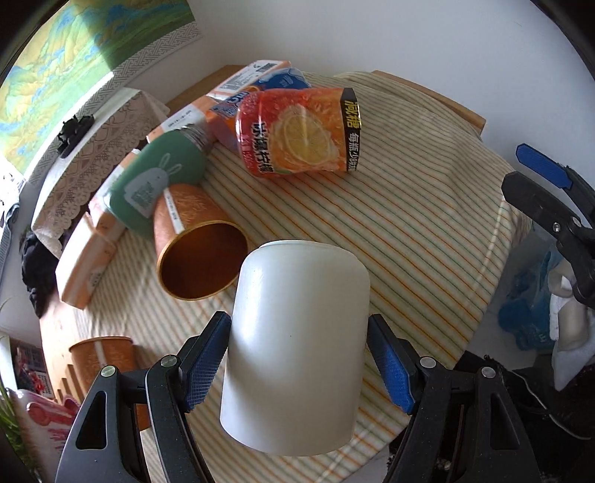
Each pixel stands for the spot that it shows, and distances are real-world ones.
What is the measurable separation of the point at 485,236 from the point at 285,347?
0.207 metres

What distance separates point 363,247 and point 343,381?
0.117 meters

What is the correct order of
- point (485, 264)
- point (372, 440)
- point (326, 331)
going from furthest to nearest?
point (485, 264)
point (372, 440)
point (326, 331)

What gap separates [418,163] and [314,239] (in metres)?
0.142

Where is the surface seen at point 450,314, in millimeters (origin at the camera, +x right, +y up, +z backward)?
(120, -48, -147)

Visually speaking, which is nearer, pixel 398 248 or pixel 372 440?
pixel 372 440

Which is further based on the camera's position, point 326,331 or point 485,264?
point 485,264

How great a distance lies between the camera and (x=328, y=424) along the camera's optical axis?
0.254 ft

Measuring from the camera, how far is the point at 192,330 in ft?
0.577

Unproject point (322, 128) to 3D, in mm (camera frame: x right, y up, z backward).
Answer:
(18, 94, -154)

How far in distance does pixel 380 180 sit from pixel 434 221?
0.213 feet

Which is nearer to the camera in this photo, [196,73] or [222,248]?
[222,248]

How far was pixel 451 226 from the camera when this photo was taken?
17.5 centimetres

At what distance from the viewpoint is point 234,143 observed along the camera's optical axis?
0.243 meters

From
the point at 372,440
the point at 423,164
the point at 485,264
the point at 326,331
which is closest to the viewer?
the point at 326,331

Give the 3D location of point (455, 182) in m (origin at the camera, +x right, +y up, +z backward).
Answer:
(0.160, 0.072, -0.186)

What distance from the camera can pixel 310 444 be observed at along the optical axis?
0.072 meters

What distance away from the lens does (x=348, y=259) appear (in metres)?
0.104

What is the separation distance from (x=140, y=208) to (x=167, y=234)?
0.077 meters

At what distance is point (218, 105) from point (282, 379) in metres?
0.257

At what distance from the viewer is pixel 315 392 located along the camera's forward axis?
0.265 feet

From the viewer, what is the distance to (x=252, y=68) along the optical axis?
0.869 ft

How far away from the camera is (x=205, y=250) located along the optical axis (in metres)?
0.188
